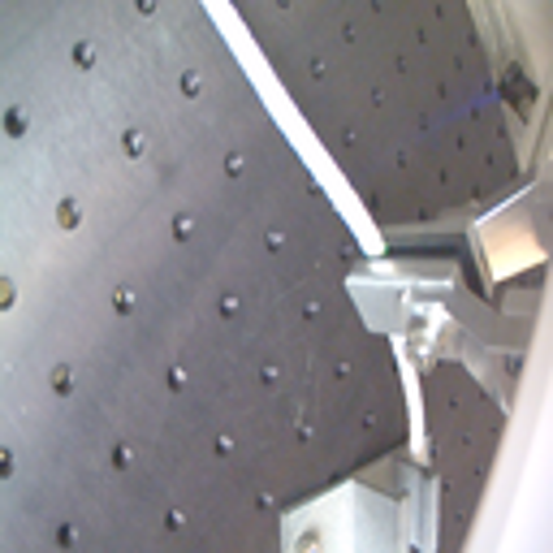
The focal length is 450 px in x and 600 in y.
> How far away from the viewer does pixel 118,32 sit? Roughly is fine. Spell it out.
Twelve centimetres.
> How far back from the lens is pixel 140,520? Roughly is fine. Spell it out.
Twelve centimetres.
> Say the depth of pixel 270,153. Roughly is fine. Spell it out.
Fifteen centimetres.
> Pixel 179,511 and pixel 490,84: which is further from the camera?
Pixel 490,84.
> Quick one: depth of pixel 257,170? Roughly is fine. Spell it out.
Fifteen centimetres.
